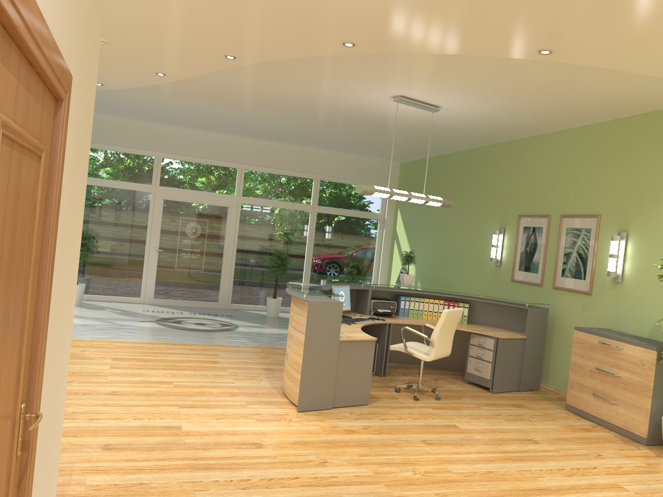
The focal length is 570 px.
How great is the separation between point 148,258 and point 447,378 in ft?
21.4

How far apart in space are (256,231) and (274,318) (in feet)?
6.28

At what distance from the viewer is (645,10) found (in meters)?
3.66

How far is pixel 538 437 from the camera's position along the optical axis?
217 inches

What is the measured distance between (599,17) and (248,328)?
24.2 feet

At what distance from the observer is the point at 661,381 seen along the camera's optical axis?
5632 millimetres

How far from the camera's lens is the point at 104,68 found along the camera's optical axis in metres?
6.58

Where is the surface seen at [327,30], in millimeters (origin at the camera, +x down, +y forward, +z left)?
(-1751, 4600, 29)

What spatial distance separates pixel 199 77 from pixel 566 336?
571 centimetres

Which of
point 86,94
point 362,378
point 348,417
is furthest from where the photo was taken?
point 362,378

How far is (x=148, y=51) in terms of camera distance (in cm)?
572

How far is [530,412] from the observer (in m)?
6.38

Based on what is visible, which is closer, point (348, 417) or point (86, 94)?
point (86, 94)

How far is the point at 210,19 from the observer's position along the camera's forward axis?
4.65 m

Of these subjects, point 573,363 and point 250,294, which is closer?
point 573,363

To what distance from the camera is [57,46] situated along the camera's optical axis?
58.0 inches

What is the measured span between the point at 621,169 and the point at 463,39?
344cm

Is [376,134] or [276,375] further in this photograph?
[376,134]

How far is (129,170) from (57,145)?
9987mm

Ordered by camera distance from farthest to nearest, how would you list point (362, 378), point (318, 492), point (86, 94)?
point (362, 378) → point (318, 492) → point (86, 94)

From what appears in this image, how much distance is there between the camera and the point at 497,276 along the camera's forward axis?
29.4ft

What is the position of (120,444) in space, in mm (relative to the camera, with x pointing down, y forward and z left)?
(1459, 4265, 1570)

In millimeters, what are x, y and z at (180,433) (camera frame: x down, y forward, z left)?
(1491, 4615, 1215)
